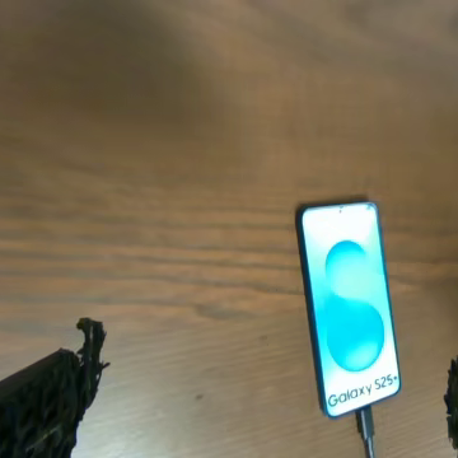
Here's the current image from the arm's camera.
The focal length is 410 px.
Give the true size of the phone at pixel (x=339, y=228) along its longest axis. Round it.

15 cm

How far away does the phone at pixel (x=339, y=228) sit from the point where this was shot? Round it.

31 cm

